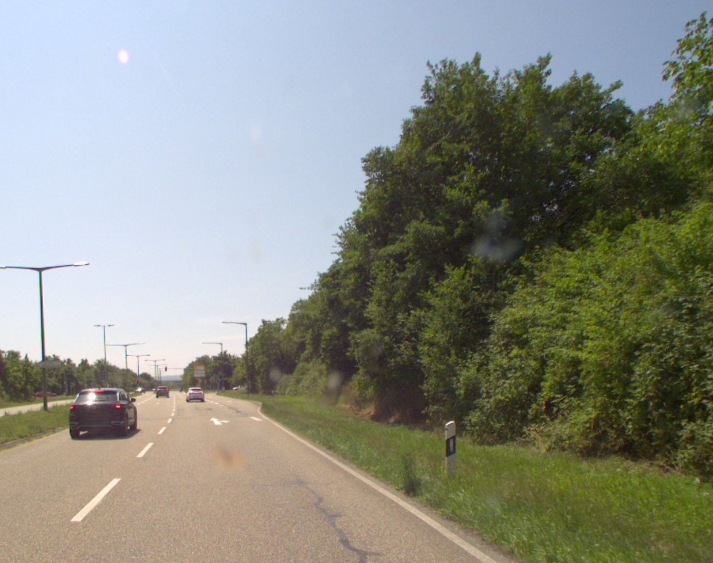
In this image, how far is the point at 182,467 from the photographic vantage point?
960 centimetres

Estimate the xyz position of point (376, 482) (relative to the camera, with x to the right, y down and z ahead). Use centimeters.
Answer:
(28, 294, 830)

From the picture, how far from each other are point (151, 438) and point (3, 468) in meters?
5.91

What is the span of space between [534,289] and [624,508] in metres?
10.9

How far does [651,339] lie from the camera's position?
35.3 feet

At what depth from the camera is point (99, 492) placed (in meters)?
6.97

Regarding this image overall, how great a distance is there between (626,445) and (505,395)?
3.61 m

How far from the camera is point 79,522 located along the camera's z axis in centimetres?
538

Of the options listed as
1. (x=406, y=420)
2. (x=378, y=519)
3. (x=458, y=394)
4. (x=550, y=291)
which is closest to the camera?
(x=378, y=519)

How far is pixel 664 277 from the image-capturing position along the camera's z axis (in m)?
11.4

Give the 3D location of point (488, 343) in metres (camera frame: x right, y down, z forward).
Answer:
(3.58, 1.85, 17.57)

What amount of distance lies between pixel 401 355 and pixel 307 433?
533 cm

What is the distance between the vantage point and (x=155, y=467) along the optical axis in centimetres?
948

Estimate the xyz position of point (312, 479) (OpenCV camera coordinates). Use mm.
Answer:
(-689, 3037, 8532)

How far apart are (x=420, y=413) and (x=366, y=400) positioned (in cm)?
846

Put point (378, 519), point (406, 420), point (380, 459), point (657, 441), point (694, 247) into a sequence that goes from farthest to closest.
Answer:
point (406, 420)
point (694, 247)
point (657, 441)
point (380, 459)
point (378, 519)

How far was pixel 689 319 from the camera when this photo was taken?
415 inches

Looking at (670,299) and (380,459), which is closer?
(380,459)

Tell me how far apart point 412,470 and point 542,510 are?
7.60 ft

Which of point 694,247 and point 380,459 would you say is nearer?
point 380,459

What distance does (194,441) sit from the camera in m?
14.1

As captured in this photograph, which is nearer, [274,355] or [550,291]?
[550,291]

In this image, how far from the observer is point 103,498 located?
667cm
